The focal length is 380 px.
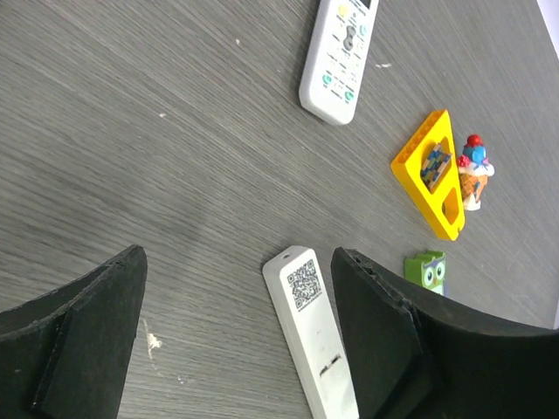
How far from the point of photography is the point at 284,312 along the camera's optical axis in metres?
0.258

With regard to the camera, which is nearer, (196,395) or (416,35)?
(196,395)

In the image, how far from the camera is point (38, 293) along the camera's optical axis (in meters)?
0.168

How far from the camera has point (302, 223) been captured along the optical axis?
282 millimetres

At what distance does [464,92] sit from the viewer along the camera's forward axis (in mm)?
448

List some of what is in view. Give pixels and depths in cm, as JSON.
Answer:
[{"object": "white remote", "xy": [308, 319], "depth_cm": 26.1}]

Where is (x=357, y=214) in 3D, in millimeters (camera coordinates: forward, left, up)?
(325, -65, -4)

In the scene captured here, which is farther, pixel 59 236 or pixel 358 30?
pixel 358 30

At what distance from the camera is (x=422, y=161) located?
14.22 inches

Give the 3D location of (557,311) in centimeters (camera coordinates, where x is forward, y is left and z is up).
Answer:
(75.4, -53.0, -19.5)

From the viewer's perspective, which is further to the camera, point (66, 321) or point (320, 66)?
point (320, 66)

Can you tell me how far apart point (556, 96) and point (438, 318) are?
0.773 meters

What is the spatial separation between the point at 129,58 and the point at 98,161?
0.057 metres

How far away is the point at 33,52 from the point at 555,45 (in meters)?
0.797

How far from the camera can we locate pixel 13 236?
0.161m

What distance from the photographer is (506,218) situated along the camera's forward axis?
551mm

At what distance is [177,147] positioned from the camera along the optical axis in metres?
0.213

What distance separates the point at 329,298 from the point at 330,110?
14.7cm
